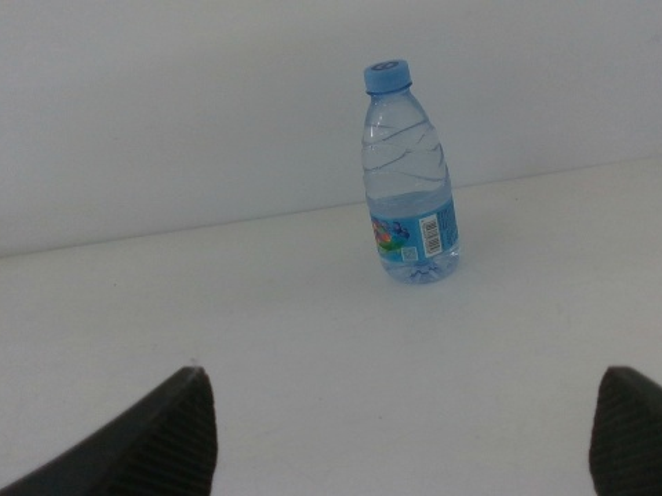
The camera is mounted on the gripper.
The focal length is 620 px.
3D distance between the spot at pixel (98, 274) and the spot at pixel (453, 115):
38 centimetres.
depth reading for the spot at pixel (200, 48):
59 centimetres.
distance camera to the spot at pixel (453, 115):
60 centimetres.
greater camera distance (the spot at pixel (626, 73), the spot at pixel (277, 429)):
The spot at pixel (626, 73).
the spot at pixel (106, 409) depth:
43 centimetres.
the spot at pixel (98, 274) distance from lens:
64 centimetres.
